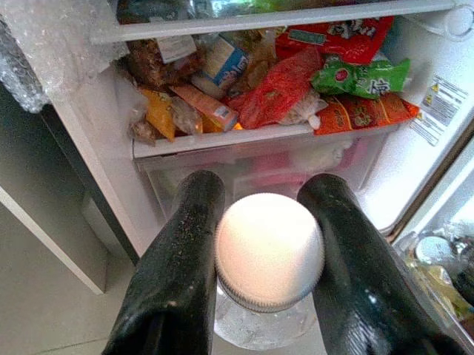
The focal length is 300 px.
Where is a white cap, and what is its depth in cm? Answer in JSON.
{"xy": [269, 240], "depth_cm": 7.5}
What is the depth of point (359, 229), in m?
0.069
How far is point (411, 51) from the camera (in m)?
0.563
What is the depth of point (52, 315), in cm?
70.9
